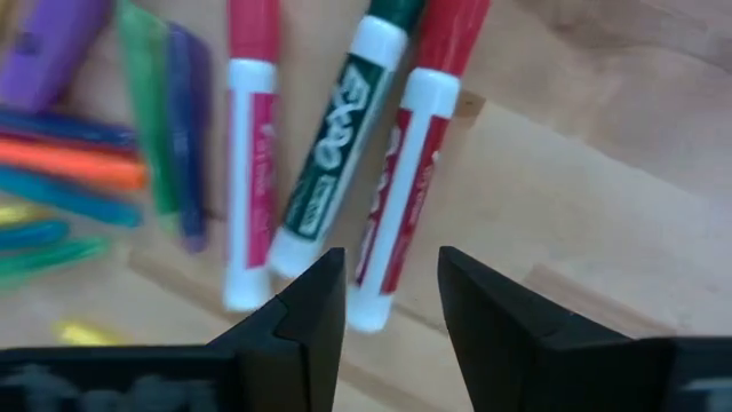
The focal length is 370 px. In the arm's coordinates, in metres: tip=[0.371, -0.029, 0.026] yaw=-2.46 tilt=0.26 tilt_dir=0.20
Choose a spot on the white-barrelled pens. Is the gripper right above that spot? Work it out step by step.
White-barrelled pens: at (395, 218)
Spot straight below the gripper: (411, 235)
Gap right in the picture ~ -0.006 m
Gap up in the picture ~ 0.006 m
Picture right, in the arm's axes = (cos(yaw), sin(yaw)) = (cos(-2.46), sin(-2.46)) = (-0.777, -0.630)
Picture up, in the arm's axes = (-sin(yaw), cos(yaw)) = (0.630, -0.777)
Move = gap right * picture right + gap up * picture up = -0.006 * (-0.777, -0.630) + 0.006 * (0.630, -0.777) = (0.008, -0.001) m
New position = tip + move = (0.371, -0.029) + (0.008, -0.001) = (0.379, -0.030) m
Distance to move = sqrt(0.008**2 + (-0.001)**2) = 0.008 m
Lined up (within 0.02 m)? 0.008 < 0.02, so yes
